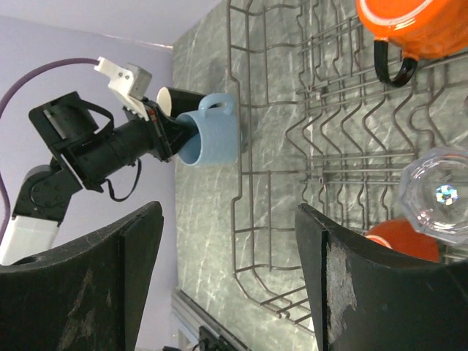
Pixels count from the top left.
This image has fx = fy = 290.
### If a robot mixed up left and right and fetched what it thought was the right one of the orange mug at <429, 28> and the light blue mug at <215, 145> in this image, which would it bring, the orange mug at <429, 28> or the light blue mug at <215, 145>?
The light blue mug

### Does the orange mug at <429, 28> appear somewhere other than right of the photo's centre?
No

